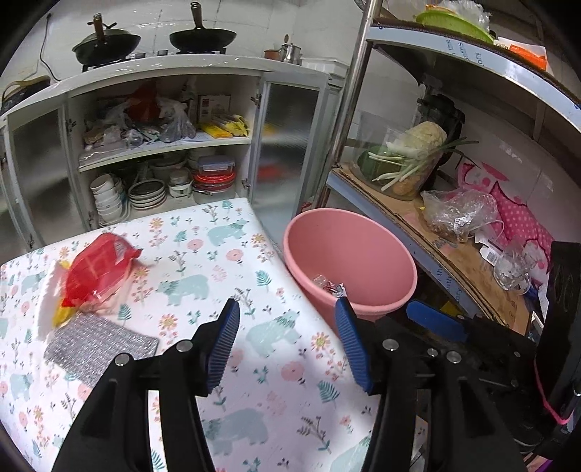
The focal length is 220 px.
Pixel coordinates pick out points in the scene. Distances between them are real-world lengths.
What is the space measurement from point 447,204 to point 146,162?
1360mm

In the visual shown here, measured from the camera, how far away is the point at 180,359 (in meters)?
0.068

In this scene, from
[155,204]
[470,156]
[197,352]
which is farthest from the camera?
[155,204]

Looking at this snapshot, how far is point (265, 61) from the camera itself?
2.043 feet

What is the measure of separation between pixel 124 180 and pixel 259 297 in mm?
1165

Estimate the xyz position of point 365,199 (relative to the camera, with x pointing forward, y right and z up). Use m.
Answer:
(0.458, 0.166, 0.101)

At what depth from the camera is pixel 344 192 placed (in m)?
0.510

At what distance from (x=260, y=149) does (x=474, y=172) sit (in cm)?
79.6

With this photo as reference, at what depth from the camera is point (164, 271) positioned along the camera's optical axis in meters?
0.254

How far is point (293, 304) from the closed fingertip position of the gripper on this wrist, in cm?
12.5

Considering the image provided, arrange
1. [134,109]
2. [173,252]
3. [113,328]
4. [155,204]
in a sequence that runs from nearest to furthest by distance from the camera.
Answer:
[113,328] → [173,252] → [134,109] → [155,204]

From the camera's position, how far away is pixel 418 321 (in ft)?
0.515

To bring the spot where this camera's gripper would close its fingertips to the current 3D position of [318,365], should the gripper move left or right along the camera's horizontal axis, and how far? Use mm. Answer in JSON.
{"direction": "right", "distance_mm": 30}

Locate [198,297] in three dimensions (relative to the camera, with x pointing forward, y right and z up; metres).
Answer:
(0.239, -0.105, -0.060)

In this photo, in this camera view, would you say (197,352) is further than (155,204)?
No

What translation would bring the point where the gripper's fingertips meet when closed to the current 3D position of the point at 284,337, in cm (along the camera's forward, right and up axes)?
(9.3, -0.4, -6.1)

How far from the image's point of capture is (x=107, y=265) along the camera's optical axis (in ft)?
0.658

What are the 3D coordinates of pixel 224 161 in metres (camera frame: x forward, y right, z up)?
(1.004, -0.316, 0.416)

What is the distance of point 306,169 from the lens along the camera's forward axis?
0.617 m

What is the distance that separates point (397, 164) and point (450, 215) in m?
0.160

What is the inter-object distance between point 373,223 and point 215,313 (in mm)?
324

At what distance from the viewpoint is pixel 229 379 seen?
17.8 cm

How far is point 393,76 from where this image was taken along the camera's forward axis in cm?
62.1

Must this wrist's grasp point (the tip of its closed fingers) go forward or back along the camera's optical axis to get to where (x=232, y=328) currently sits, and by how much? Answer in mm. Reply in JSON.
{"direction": "back", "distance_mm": 23}

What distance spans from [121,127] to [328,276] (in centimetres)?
97.5

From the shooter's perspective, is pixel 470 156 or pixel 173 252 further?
pixel 470 156

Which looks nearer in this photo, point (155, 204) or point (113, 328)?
point (113, 328)
